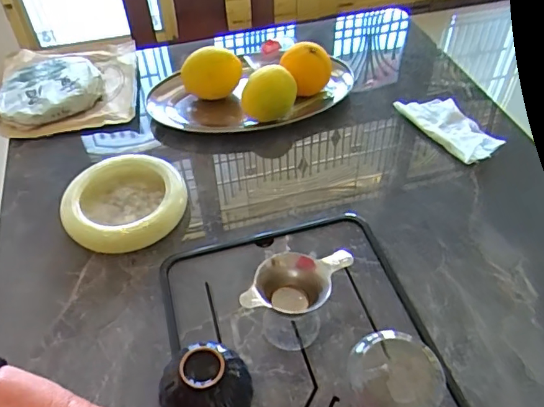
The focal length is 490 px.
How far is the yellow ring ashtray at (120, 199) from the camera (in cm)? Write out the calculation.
Endpoints: (59, 204), (187, 204)
Actual size ≈ 16.5 cm
Size in the image = 187 - 59 = 128 px
Distance from the camera = focal length × actual size / size in the image = 490 × 16.5 / 128 = 63.2 cm
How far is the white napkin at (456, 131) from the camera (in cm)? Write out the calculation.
Endpoints: (397, 101), (474, 163)
Actual size ≈ 14.8 cm
Size in the image = √((474 - 397)² + (163 - 101)²) = 99 px
Distance from the camera = focal length × actual size / size in the image = 490 × 14.8 / 99 = 73.3 cm
